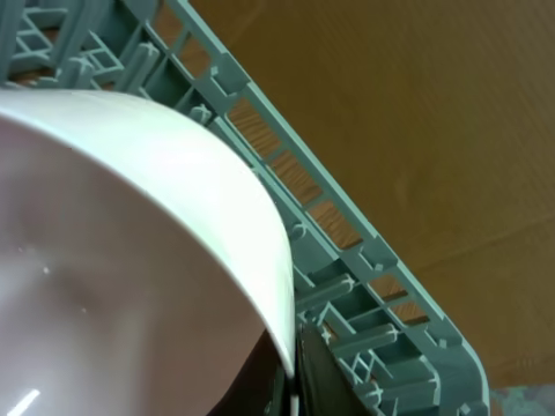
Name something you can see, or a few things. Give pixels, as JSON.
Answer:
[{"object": "pink bowl", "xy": [97, 231]}]

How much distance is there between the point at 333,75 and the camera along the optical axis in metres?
0.426

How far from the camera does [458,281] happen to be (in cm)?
46.6

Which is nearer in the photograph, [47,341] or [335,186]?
[47,341]

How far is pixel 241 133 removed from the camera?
0.319 metres

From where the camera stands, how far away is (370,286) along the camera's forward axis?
33.2cm

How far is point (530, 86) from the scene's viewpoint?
34.2 centimetres

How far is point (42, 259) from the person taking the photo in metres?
0.138

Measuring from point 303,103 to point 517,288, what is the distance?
34.0cm

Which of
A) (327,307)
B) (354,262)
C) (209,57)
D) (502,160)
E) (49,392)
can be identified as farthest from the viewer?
(502,160)

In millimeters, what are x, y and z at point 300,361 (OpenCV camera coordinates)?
(5, 30, 74)

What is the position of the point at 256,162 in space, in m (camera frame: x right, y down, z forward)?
(-0.018, -0.039, 0.318)

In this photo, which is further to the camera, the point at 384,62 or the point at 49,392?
the point at 384,62

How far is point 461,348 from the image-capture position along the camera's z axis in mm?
323

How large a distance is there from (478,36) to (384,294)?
0.256m

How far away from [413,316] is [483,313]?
8.06 inches

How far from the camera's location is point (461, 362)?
32.5 centimetres

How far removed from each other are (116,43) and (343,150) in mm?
270
